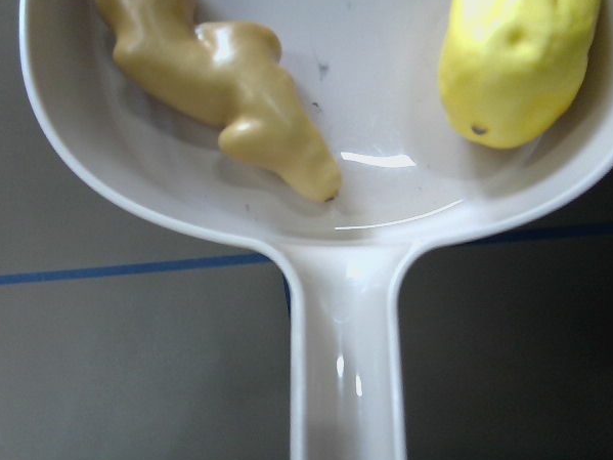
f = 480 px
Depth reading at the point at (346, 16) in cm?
20.5 cm.
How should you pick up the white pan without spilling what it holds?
Grip it firmly by its handle and keep it level as you lift.
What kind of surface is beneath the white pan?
It is a dark grey surface with a thin blue line running across it.
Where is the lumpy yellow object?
It is in the white pan, to the right of the tan, ginger-like object.
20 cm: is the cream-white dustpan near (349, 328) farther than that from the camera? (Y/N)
N.
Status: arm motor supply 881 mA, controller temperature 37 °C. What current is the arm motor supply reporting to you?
881 mA
